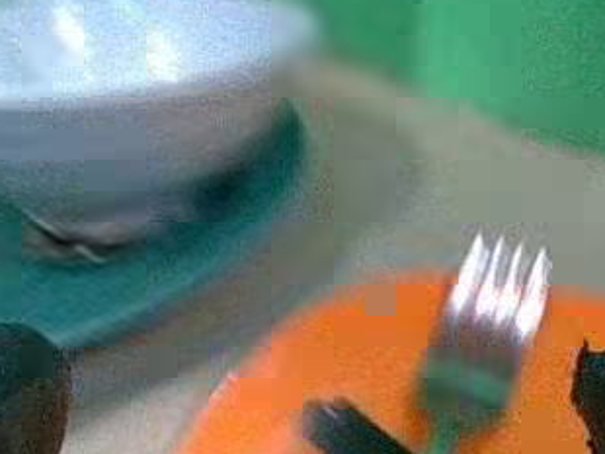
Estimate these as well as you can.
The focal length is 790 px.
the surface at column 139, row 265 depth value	0.233 meters
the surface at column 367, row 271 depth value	0.257 meters
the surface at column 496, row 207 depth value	0.291 meters
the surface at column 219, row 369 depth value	0.221 meters
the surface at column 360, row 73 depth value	0.397 meters
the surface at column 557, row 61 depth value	0.310 meters
